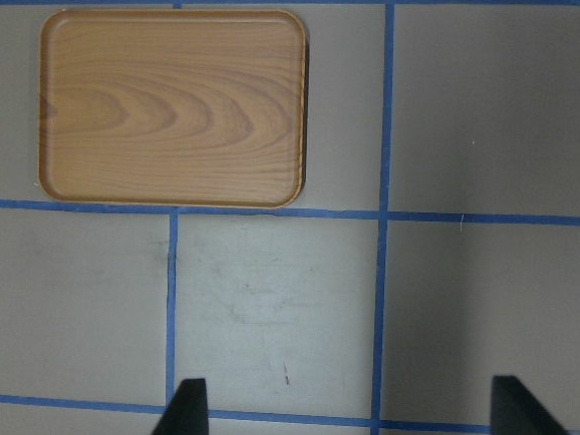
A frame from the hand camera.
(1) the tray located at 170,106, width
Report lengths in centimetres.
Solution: Something like 30.9 centimetres.
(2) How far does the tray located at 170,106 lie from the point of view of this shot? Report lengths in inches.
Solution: 21.0 inches from the camera.
